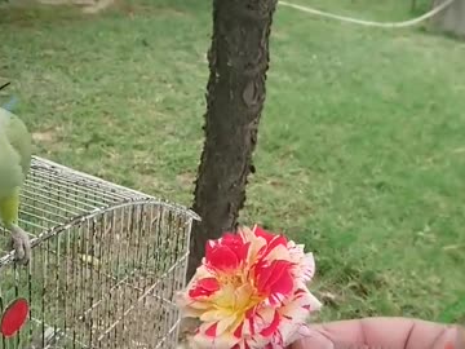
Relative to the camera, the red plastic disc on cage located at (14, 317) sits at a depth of 28.3 inches.
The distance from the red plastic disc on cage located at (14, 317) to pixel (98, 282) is 6.9 inches.
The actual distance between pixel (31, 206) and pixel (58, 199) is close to 1.4 inches.
